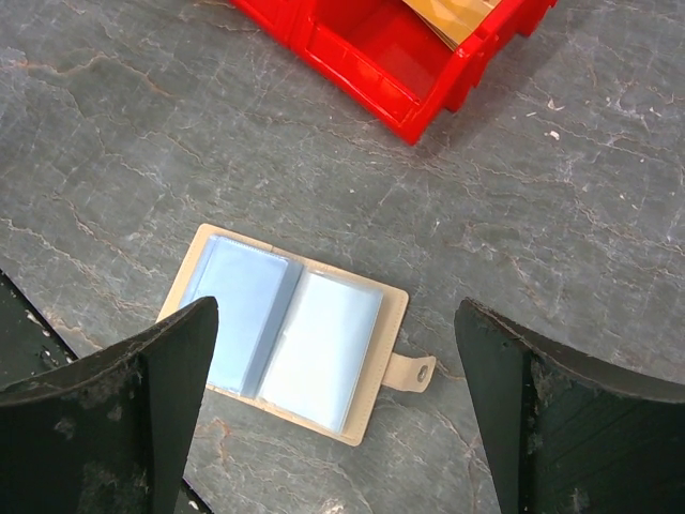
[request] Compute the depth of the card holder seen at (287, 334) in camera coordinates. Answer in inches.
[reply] Roughly 10.9in.
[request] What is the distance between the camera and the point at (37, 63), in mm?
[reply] Roughly 351mm.
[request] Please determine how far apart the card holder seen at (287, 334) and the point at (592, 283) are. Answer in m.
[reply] Roughly 0.208m.
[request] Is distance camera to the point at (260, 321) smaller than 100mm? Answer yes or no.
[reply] No.
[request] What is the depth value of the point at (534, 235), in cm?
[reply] Roughly 29.1cm.
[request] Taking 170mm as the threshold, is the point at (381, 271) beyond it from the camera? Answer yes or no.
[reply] Yes.
